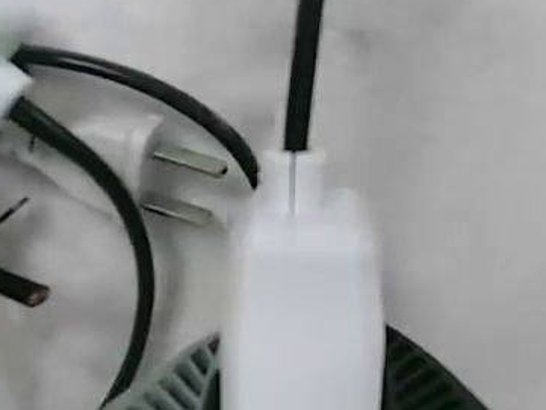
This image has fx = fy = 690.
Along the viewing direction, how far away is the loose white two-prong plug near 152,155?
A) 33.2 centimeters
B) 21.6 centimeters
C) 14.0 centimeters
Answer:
C)
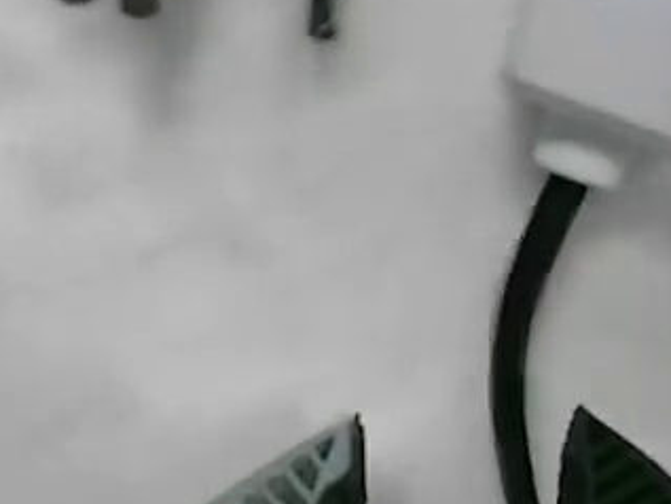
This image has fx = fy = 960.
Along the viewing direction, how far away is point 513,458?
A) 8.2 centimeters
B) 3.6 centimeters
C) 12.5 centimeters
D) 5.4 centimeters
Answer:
C)
